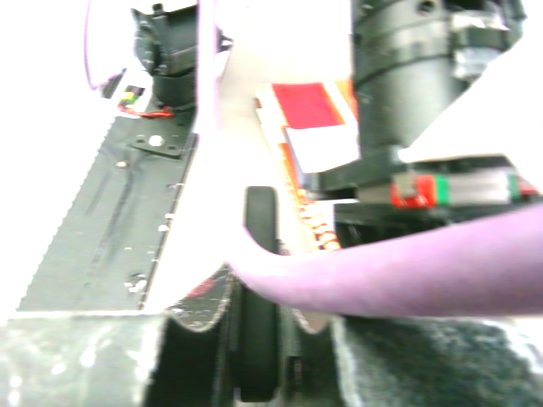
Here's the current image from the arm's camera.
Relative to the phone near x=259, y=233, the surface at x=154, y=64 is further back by 0.252 m.
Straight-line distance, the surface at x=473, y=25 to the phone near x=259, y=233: 0.103 m.
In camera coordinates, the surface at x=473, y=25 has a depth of 0.114 m.
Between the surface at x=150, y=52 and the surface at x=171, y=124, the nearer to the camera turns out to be the surface at x=150, y=52.
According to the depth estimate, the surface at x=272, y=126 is 0.466 m from the camera.
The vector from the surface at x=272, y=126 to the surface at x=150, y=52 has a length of 0.182 m.
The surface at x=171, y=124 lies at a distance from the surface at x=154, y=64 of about 0.091 m.
